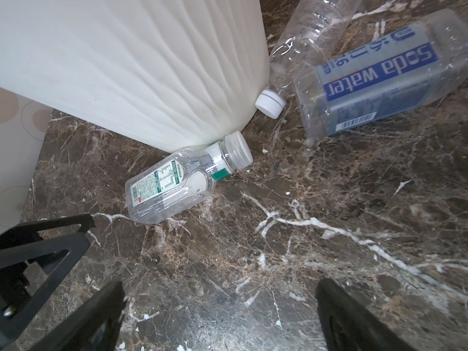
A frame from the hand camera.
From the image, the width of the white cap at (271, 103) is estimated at three centimetres.
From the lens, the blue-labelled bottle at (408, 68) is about fifteen centimetres away.
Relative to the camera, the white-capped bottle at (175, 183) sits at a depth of twenty-two centimetres.
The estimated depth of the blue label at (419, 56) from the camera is fifteen centimetres.
